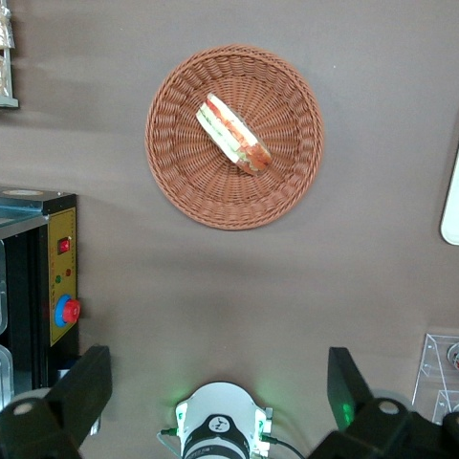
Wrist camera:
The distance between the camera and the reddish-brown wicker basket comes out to 24.7 inches.
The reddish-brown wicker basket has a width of 11.4 inches.
